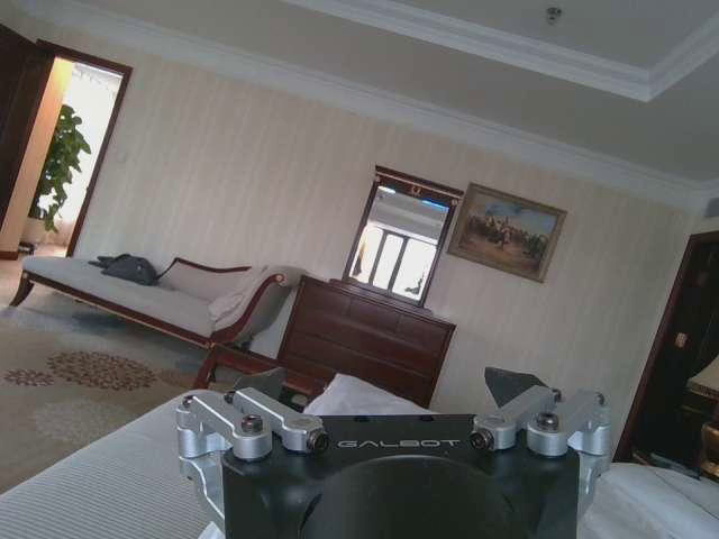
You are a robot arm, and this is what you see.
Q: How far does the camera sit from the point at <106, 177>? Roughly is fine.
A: 363 cm
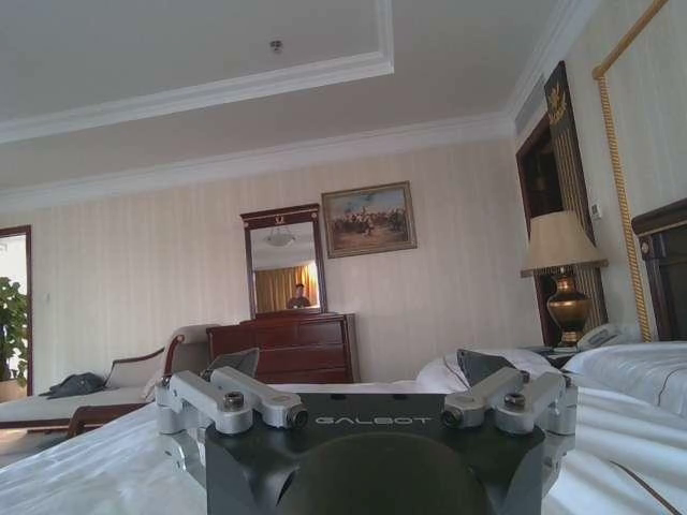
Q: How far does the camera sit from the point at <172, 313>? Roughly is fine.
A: 380 cm
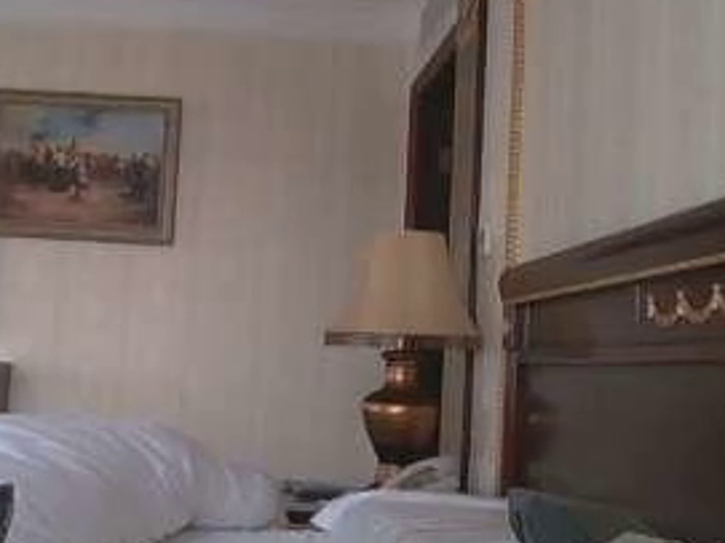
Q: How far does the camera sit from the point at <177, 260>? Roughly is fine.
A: 399 cm
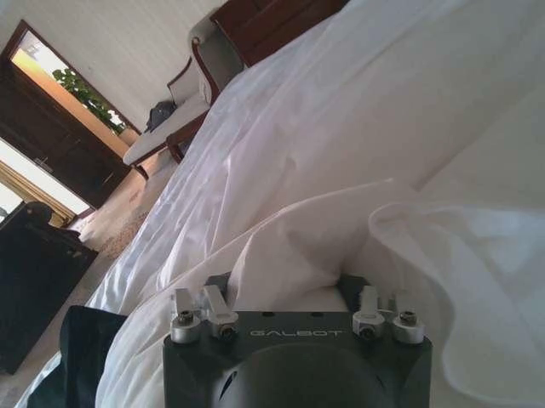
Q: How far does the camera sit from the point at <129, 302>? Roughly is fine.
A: 69 cm
